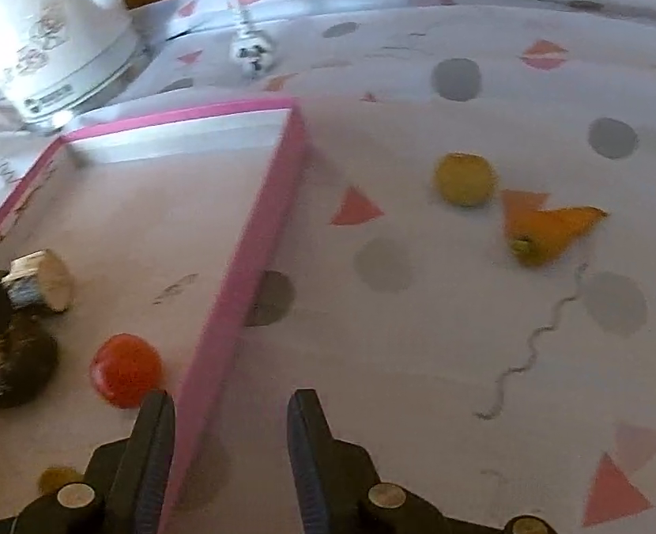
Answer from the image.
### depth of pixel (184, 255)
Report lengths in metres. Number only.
0.234

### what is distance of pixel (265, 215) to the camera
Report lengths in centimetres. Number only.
21.0

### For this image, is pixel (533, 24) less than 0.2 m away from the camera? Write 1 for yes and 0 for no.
0

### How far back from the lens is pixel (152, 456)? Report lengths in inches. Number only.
3.4

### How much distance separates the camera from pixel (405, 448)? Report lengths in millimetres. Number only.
158

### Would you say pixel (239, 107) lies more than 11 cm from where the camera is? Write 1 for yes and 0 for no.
1

